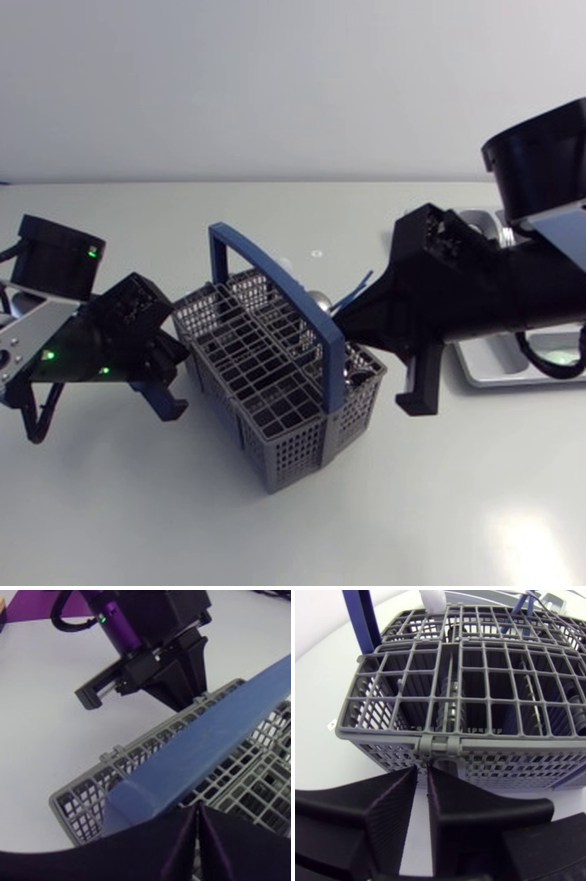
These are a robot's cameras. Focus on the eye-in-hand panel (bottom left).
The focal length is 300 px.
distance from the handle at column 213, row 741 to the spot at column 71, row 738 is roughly 304mm
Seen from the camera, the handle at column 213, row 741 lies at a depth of 98mm.
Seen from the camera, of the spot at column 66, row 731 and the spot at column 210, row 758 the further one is the spot at column 66, row 731.
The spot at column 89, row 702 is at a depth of 236mm.
